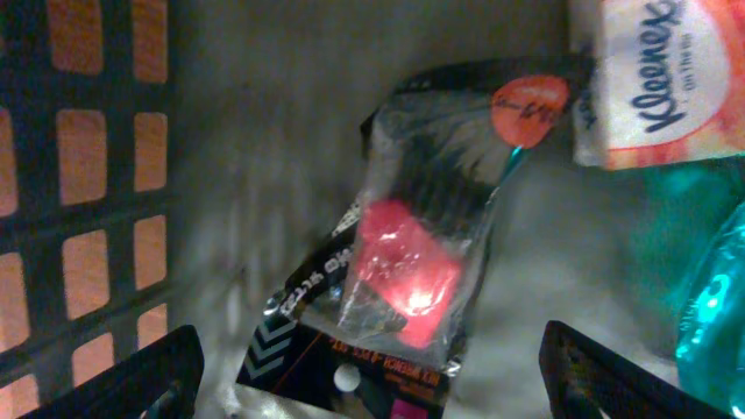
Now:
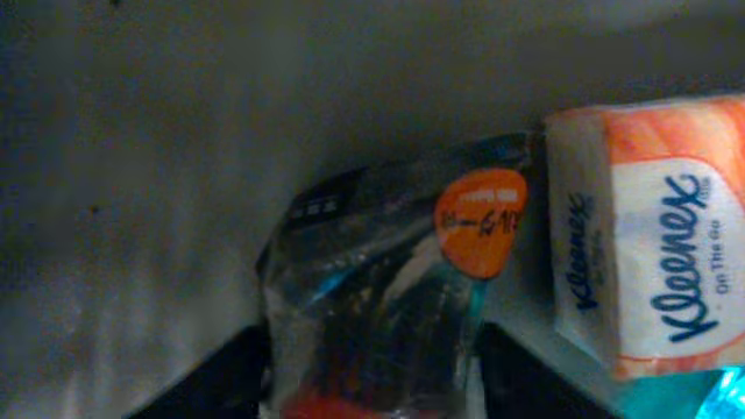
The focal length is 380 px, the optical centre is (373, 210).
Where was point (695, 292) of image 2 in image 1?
[666, 91]
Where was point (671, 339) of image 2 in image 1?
[647, 130]
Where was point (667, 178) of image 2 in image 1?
[647, 4]
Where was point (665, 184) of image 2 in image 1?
[645, 9]
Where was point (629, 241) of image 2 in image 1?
[616, 58]
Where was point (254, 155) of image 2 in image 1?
[347, 40]
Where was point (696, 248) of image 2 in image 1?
[668, 56]
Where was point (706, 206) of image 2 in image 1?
[678, 23]
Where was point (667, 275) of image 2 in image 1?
[644, 80]
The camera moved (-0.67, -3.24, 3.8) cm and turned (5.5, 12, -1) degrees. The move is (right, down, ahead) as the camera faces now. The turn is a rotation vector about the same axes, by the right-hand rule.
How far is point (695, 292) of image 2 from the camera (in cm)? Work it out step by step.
Match in image 1: (666, 91)
Lens distortion: small
Without the rotation = (666, 91) rotated by (-5.5, -12, 1) degrees = (552, 146)
Parallax in y = 146 − 292 = -146 px
Pixels from centre = 146 − 210 = -64 px
Depth = (focal length × move down − pixels from centre × move ahead) ÷ parallax = (380 × (-3.24) − (-64) × 3.8) ÷ (-146) = (-1231.2 − (-243.2)) ÷ (-146) = -988 ÷ (-146) = 6.8 cm
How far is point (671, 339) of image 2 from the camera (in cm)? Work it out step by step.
Match in image 1: (647, 130)
Lens distortion: small
Without the rotation = (647, 130) rotated by (-5.5, -12, 1) degrees = (539, 178)
Parallax in y = 178 − 339 = -161 px
Pixels from centre = 178 − 210 = -32 px
Depth = (focal length × move down − pixels from centre × move ahead) ÷ parallax = (380 × (-3.24) − (-32) × 3.8) ÷ (-161) = (-1231.2 − (-121.6)) ÷ (-161) = -1109.6 ÷ (-161) = 6.9 cm
